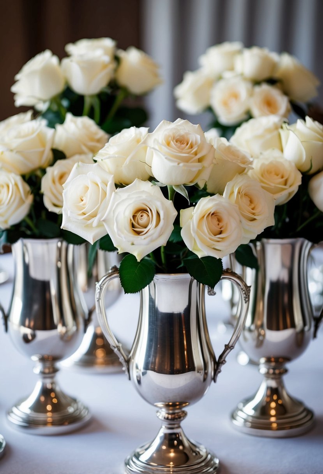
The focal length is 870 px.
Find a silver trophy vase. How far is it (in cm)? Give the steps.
Position in the image: (277, 336)
Edge pixels: (270, 436), (283, 239)
Apparent span = √((283 − 270)² + (436 − 239)²) = 197 px
True span ≈ 24.3 cm
Depth = focal length × true span / apparent span = 870 × 24.3 / 197 = 107.3 cm
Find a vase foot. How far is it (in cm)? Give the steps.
Position in the image: (48, 411)
Edge pixels: (8, 412), (88, 412)
Apparent span = 88 − 8 = 80 px
True span ≈ 9.9 cm
Depth = focal length × true span / apparent span = 870 × 9.9 / 80 = 107.7 cm
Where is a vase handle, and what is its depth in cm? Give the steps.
Position in the image: (239, 320)
Edge pixels: (216, 381), (240, 276)
Apparent span = √((240 − 216)² + (381 − 276)²) = 108 px
True span ≈ 11.9 cm
Depth = focal length × true span / apparent span = 870 × 11.9 / 108 = 95.9 cm
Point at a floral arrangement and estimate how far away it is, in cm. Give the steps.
Position in the image: (166, 202)
Edge pixels: (64, 198), (274, 204)
Apparent span = √((274 − 64)² + (204 − 198)²) = 210 px
True span ≈ 21.5 cm
Depth = focal length × true span / apparent span = 870 × 21.5 / 210 = 89.1 cm
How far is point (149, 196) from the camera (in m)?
0.86
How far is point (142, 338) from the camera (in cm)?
96.4
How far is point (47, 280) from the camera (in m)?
1.08
